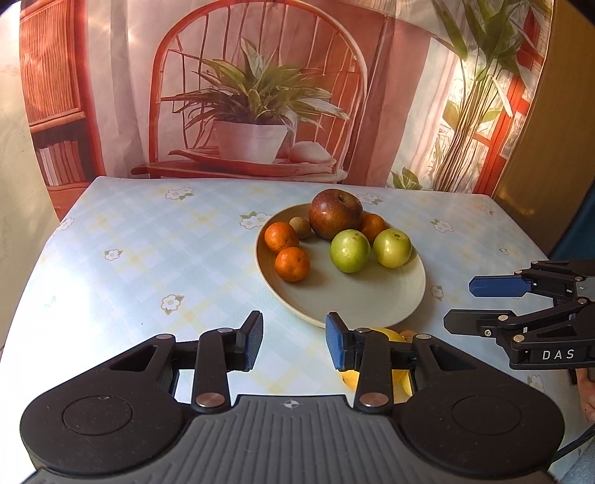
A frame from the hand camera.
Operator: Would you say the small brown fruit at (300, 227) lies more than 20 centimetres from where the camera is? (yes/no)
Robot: Yes.
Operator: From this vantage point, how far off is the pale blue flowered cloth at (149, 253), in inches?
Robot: About 11.9 inches.
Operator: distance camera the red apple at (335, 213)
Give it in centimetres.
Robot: About 31.1 centimetres.
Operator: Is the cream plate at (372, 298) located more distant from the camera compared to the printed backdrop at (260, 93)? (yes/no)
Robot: No.
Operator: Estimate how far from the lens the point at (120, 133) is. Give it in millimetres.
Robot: About 442 millimetres.
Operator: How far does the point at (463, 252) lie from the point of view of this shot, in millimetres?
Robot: About 378 millimetres.
